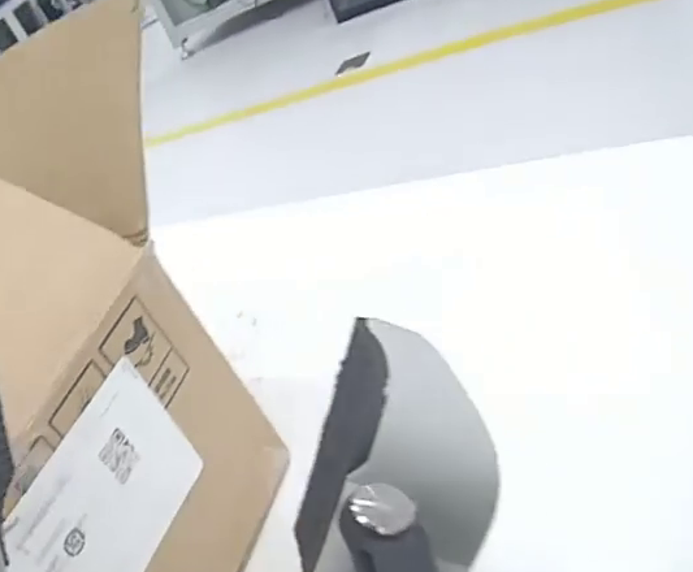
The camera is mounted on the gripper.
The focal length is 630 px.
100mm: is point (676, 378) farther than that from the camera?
Yes
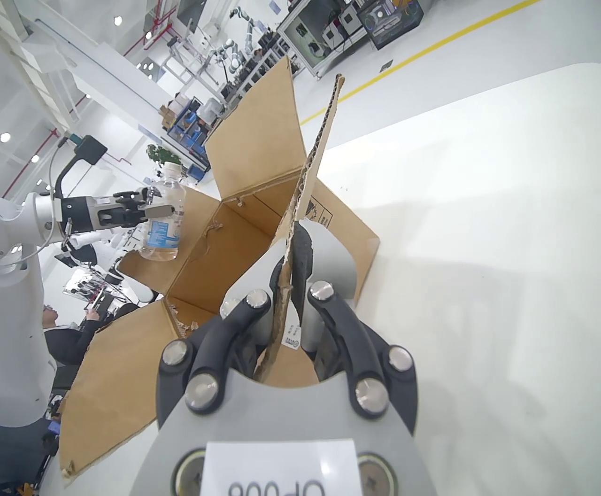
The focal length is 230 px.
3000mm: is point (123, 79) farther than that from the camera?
Yes
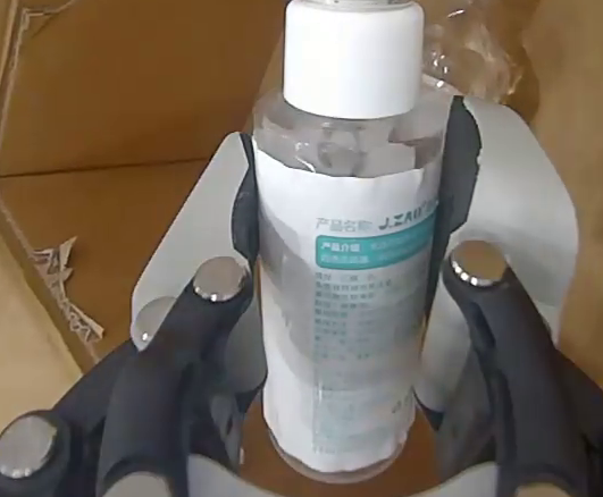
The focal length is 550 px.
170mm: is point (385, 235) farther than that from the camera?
No
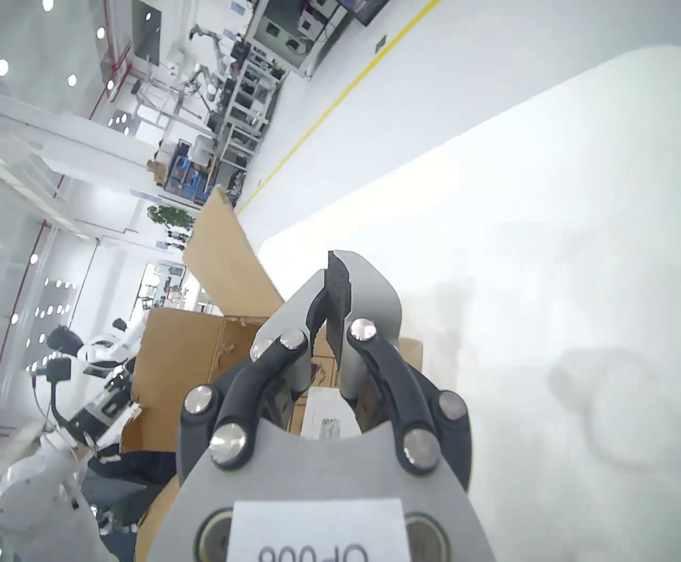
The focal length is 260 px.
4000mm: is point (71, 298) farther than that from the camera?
Yes
